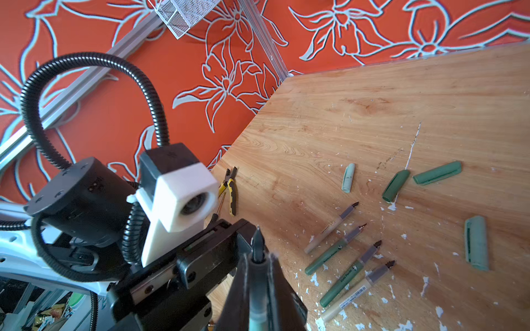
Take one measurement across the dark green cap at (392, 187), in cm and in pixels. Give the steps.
Actual size ≈ 6.2 cm
Opposite edges: (385, 200), (405, 169)
Apparent size = sqrt((405 - 385)^2 + (200 - 169)^2) = 37 px
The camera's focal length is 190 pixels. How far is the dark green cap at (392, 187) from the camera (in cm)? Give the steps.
Depth = focal length * actual size / apparent size = 190 * 6.2 / 37 = 31.8 cm
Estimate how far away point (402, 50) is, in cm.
48.6
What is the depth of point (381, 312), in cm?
23.3
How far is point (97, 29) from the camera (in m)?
0.496
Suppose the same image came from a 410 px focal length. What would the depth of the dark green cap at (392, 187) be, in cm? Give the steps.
Depth = focal length * actual size / apparent size = 410 * 6.2 / 37 = 68.7 cm
